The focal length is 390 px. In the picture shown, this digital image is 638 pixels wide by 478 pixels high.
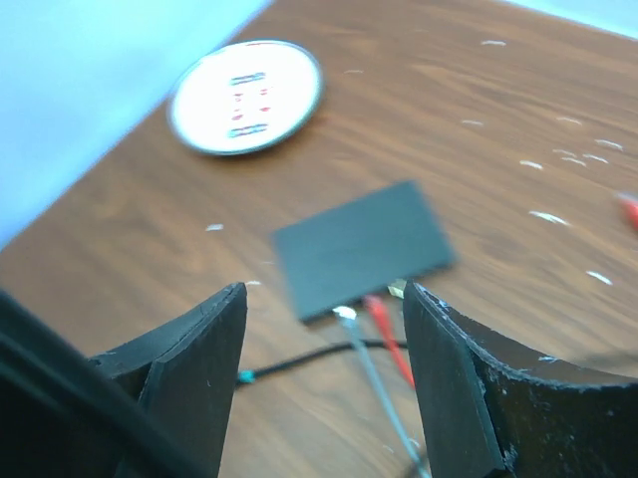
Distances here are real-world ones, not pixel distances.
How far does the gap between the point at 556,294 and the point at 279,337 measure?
0.261m

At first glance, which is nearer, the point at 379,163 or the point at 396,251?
the point at 396,251

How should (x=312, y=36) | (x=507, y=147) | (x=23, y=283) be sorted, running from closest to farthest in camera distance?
(x=507, y=147), (x=23, y=283), (x=312, y=36)

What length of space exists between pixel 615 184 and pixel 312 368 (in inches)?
13.81

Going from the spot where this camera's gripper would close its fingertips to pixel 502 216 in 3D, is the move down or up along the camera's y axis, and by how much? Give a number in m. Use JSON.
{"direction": "up", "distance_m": 0.047}

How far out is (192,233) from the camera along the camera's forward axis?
1.484 feet

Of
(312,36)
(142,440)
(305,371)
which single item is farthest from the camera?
(312,36)

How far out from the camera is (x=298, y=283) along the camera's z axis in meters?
0.376

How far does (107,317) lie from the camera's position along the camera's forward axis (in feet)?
1.396

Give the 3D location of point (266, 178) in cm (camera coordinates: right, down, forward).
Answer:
(-7.2, -7.9, 46.7)

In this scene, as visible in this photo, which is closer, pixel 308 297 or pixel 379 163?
pixel 308 297

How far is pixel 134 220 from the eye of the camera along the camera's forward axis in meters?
0.476

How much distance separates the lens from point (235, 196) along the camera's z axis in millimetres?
465

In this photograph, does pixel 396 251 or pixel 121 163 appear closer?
pixel 396 251

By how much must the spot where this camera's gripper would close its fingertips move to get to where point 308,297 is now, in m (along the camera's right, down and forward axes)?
(-0.016, 0.031, 0.219)

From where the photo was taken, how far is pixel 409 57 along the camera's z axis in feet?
1.678

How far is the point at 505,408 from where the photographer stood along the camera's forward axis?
0.208 ft

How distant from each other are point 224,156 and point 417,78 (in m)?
0.263

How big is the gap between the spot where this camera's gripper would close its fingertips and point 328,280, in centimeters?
22.3

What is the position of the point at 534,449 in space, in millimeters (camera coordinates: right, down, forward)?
(31, 30, 57)

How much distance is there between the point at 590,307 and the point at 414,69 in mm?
344

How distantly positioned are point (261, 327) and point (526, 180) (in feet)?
1.023

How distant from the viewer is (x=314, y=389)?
356 mm

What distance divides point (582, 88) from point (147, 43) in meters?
0.559

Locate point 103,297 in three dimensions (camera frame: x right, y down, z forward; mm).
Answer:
(-252, 59, 437)

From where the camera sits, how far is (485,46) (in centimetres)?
49.7

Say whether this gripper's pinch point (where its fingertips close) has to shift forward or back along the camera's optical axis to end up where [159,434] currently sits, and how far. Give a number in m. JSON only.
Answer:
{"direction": "back", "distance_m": 0.076}
